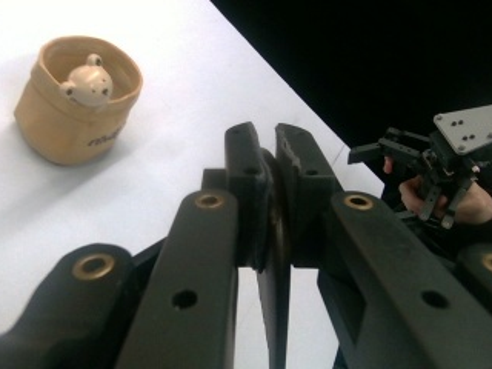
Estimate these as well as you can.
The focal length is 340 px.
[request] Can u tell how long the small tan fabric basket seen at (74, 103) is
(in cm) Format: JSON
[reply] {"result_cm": 10.6}
